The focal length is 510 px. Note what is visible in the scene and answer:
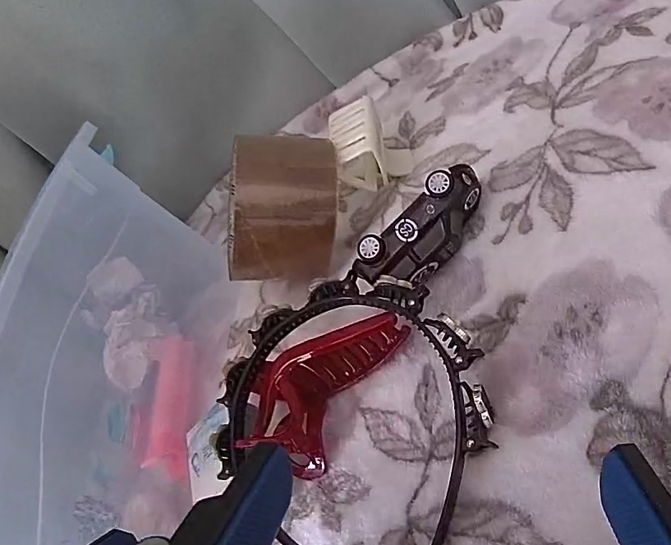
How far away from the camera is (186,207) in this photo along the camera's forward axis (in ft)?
1.67

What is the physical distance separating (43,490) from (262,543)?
0.625ft

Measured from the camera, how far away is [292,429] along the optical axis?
0.22 metres

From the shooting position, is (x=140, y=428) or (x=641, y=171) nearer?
(x=641, y=171)

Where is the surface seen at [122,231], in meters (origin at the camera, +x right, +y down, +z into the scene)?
(-0.136, -0.028, 0.300)

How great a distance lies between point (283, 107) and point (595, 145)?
11.03 inches

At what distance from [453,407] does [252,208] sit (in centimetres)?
14.1

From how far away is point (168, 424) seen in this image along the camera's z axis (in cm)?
29.1

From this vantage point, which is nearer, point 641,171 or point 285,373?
point 641,171

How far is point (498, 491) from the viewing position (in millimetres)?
161

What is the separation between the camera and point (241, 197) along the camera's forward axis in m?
0.25

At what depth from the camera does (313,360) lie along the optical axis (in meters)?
0.23

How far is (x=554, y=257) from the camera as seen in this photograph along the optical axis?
0.631 feet

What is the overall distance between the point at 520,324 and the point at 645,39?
17.6cm

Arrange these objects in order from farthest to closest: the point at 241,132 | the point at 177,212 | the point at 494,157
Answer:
1. the point at 177,212
2. the point at 241,132
3. the point at 494,157

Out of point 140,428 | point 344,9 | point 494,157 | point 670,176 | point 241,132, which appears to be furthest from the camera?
point 241,132

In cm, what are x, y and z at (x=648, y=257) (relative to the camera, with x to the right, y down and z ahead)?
(11.5, -0.7, 16.2)

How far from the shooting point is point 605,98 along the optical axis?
8.37 inches

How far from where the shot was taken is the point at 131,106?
0.39 m

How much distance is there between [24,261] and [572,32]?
336 millimetres

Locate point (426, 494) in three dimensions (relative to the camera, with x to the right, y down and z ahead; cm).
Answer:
(3.3, 8.7, 18.1)

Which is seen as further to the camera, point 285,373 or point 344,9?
point 344,9

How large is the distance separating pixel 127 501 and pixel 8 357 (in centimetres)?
10.4
